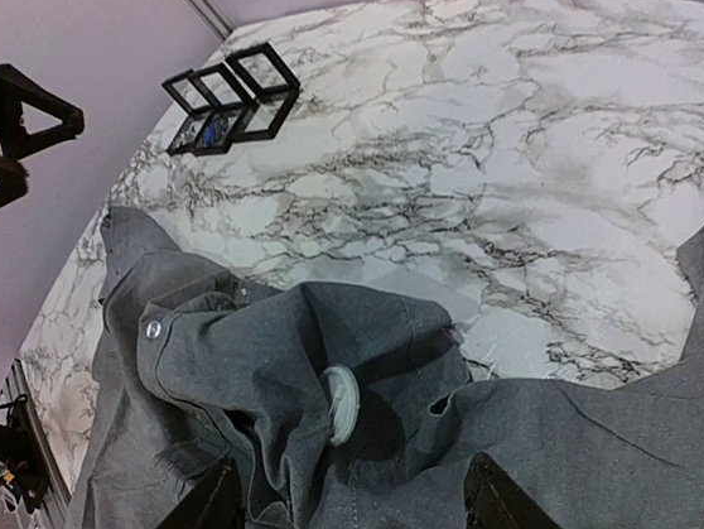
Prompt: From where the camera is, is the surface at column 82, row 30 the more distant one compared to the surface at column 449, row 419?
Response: Yes.

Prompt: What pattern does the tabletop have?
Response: It has a marble pattern with dark veins on a pale background.

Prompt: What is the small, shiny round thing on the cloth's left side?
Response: A button or snap

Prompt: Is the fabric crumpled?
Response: Yes, it is.

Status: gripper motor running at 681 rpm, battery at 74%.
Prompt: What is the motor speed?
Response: 681 rpm

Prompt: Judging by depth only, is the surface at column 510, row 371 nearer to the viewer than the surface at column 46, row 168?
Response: Yes.

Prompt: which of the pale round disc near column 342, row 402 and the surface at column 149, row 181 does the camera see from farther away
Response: The surface at column 149, row 181.

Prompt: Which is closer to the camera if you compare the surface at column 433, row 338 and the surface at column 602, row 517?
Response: The surface at column 602, row 517.

